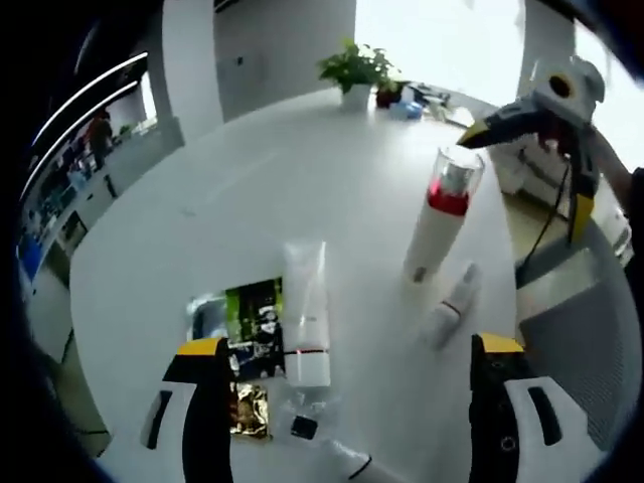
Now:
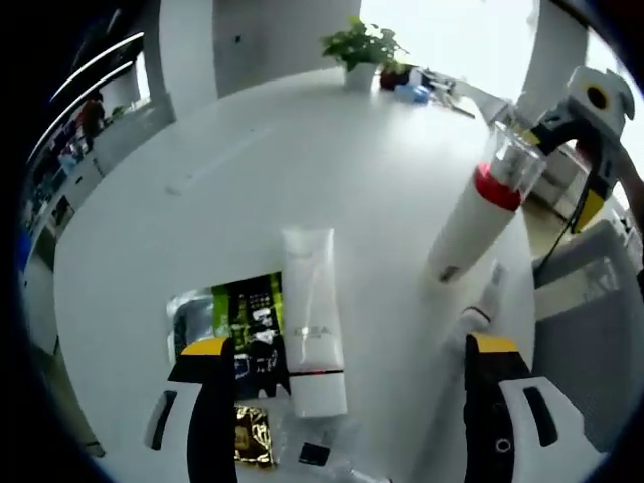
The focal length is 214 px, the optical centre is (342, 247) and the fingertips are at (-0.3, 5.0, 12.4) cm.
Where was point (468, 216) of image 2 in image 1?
[423, 225]
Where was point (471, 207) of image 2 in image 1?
[425, 217]
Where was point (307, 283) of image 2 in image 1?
[302, 283]
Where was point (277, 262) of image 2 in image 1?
[278, 269]
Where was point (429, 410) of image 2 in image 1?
[405, 391]
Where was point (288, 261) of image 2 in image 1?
[286, 267]
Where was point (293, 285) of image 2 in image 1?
[290, 286]
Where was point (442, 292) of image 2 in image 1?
[416, 291]
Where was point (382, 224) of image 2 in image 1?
[369, 236]
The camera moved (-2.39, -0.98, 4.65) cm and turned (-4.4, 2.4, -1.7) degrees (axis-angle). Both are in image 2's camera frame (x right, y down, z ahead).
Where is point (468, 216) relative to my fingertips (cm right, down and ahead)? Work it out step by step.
In image 1: (423, 225)
Lens distortion: too large to triangulate
Depth ~ 13.5 cm
Right of the camera ~ 9.2 cm
Down from the camera ~ -2.2 cm
Offset = (right, down, depth) - fingertips = (9.2, -2.2, 13.5) - (-0.3, 5.0, 12.4) = (9.5, -7.2, 1.1) cm
Between the fingers? no
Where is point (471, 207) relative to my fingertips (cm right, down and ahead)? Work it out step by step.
In image 1: (425, 217)
Lens distortion: too large to triangulate
Depth ~ 13.0 cm
Right of the camera ~ 9.2 cm
Down from the camera ~ -2.8 cm
Offset = (right, down, depth) - fingertips = (9.2, -2.8, 13.0) - (-0.3, 5.0, 12.4) = (9.5, -7.8, 0.6) cm
Between the fingers? no
